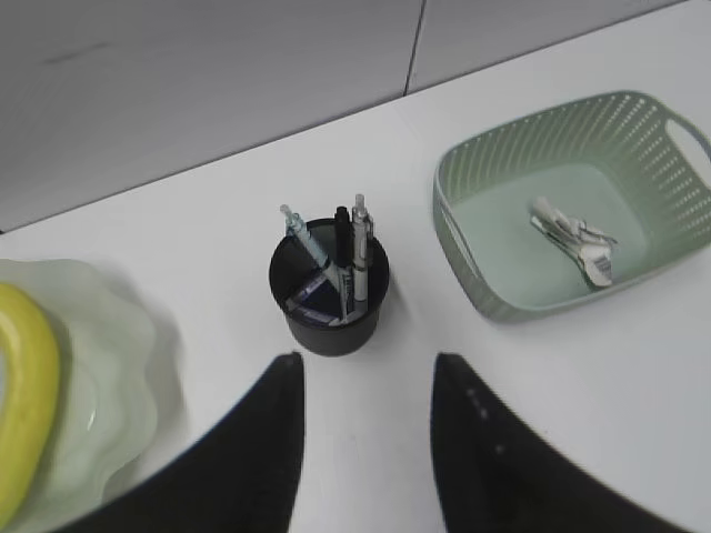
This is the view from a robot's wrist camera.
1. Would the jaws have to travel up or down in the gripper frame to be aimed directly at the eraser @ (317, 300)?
Down
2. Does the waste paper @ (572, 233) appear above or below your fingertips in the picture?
Above
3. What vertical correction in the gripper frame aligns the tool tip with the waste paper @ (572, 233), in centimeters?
Down: 8.9 centimeters
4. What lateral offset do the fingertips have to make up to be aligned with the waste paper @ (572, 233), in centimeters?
Right: 18.3 centimeters
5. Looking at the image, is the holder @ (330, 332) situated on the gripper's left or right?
Left
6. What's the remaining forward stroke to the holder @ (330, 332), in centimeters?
22.2 centimeters
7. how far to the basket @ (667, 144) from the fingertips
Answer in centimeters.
42.8 centimeters
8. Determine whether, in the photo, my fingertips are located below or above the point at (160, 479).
Above
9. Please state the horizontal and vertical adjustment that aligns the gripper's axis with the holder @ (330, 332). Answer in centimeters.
Left: 2.1 centimeters; down: 11.5 centimeters
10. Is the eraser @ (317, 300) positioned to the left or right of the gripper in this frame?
Left
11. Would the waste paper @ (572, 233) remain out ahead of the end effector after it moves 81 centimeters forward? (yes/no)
No
